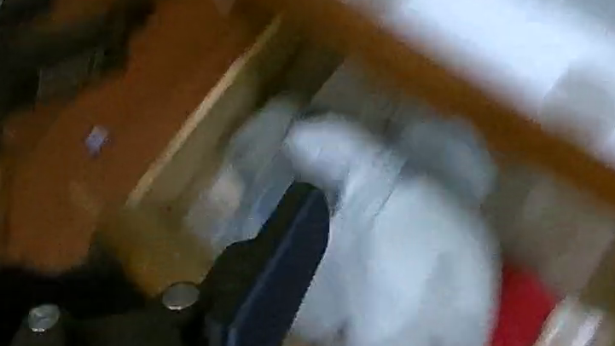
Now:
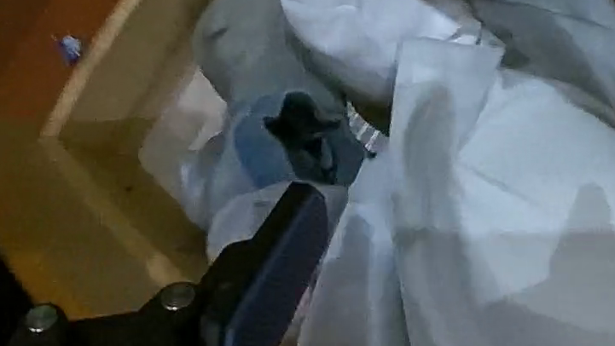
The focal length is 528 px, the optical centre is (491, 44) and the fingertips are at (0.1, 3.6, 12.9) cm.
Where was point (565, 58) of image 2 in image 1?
[446, 170]
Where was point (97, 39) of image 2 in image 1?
[169, 144]
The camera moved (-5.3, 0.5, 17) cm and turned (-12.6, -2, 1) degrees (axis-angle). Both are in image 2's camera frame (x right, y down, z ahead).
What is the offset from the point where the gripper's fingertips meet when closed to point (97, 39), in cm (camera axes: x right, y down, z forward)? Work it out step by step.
In image 1: (169, 144)
Lens distortion: too large to triangulate
Estimated depth ~ 19.3 cm
Right of the camera ~ -18.1 cm
Down from the camera ~ -0.2 cm
From the fingertips = (right, down, depth) - fingertips = (-18.1, -0.2, 19.3) - (0.1, 3.6, 12.9) = (-18.2, -3.8, 6.4) cm
Between the fingers? no
